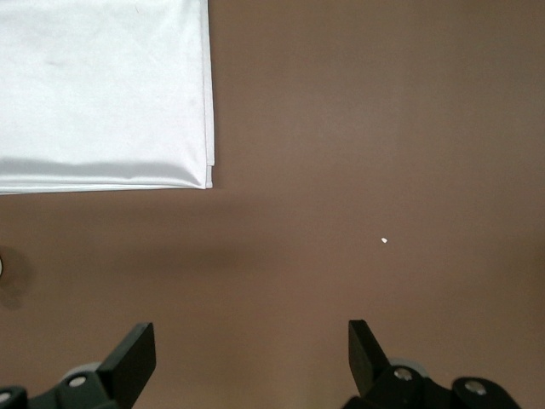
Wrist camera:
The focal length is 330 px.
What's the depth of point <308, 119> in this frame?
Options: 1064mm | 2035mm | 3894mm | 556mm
556mm
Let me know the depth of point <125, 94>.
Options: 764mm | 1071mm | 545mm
545mm
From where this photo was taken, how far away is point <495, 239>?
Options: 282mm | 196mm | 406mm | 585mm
585mm
